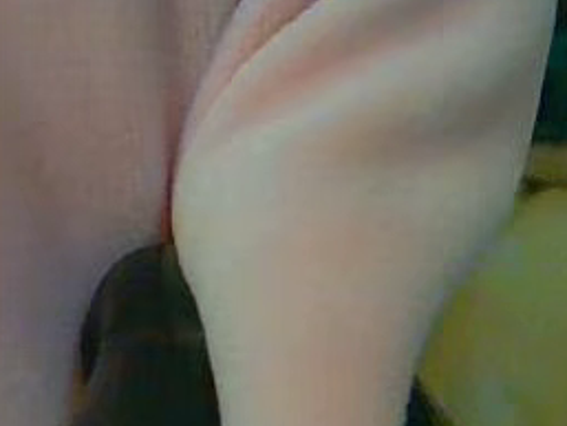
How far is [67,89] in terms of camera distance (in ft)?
0.296

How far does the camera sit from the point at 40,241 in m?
0.088

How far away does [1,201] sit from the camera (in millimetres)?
87

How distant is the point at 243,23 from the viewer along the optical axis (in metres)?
0.092

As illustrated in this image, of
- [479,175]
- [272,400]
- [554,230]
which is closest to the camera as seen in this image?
[272,400]

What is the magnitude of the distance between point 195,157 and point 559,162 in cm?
11.4

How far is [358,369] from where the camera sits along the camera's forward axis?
6.6 cm

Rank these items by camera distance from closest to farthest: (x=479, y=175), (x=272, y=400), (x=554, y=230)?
1. (x=272, y=400)
2. (x=479, y=175)
3. (x=554, y=230)

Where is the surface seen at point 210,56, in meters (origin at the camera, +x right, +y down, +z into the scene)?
(-0.008, -0.016, 0.094)

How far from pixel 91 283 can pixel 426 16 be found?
0.145 ft

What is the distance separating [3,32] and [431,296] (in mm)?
50

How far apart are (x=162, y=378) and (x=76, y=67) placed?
3.9cm

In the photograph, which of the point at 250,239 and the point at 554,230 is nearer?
the point at 250,239

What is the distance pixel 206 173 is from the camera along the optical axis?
0.278 ft

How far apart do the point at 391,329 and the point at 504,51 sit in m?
0.044

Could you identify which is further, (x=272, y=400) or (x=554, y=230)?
(x=554, y=230)

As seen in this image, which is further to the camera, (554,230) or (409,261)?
(554,230)

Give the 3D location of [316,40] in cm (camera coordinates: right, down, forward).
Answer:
(0.3, -1.7, 8.9)

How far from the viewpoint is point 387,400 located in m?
0.065

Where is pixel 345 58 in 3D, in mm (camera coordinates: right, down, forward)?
(6, -15, 89)

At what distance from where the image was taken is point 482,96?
0.316 ft

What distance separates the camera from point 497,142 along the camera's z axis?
98mm
